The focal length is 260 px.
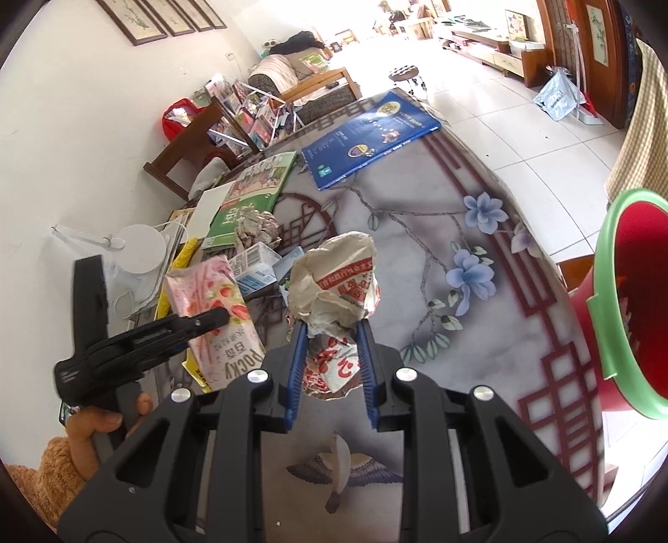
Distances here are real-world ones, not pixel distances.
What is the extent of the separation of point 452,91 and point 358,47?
3533 millimetres

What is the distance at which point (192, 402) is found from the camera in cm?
6.4

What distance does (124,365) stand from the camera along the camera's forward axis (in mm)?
116

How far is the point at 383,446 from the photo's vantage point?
195 millimetres

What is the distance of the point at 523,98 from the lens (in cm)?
130.7

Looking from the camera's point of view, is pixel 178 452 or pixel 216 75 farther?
pixel 216 75

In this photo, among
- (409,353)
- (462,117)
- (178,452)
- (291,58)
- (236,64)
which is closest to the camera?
(178,452)

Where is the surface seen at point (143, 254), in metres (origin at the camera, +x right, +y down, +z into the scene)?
(-0.494, -0.020, 0.542)

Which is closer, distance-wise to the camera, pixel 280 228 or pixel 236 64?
pixel 280 228

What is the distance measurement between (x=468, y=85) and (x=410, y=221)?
2380 mm

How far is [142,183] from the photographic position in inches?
28.82

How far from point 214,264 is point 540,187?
1441 millimetres

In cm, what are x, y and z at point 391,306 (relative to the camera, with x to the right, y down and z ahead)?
(6.4, 4.8, 27.2)

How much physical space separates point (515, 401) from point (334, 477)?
0.624 ft

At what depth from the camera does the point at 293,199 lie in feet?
1.515

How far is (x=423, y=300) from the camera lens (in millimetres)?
257

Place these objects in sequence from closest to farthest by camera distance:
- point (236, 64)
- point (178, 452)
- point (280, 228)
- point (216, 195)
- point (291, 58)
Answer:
point (178, 452)
point (280, 228)
point (216, 195)
point (236, 64)
point (291, 58)

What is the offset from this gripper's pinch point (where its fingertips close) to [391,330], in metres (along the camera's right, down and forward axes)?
(0.061, 0.035, 0.128)

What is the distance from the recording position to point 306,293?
12.6cm

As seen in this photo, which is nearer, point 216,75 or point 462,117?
point 216,75

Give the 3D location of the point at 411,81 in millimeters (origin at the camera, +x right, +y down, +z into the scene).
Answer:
(762, -1731, 1929)

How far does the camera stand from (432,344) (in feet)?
0.752

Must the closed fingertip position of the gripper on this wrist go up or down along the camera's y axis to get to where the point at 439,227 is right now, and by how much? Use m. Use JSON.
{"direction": "up", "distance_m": 0.079}

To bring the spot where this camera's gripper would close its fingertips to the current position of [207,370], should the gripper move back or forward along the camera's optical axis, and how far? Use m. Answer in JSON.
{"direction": "forward", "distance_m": 0.068}

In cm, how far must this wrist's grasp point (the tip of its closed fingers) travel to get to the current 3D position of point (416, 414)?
7.2

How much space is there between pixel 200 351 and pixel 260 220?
23.0 cm

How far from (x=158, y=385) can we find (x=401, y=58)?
157.17 inches
